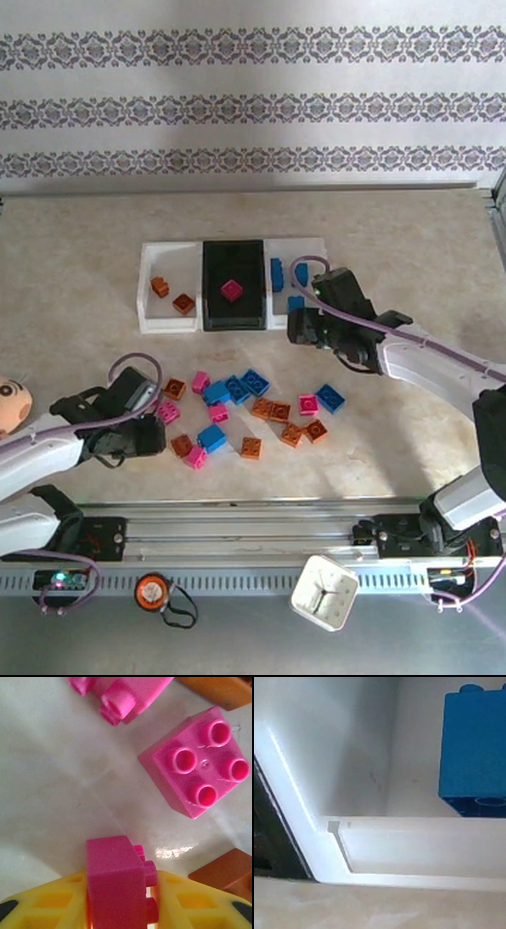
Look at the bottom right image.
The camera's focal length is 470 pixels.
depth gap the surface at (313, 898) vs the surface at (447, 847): 6.2 centimeters.
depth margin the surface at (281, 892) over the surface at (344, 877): 4.8 centimeters.
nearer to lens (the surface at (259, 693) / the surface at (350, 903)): The surface at (259, 693).
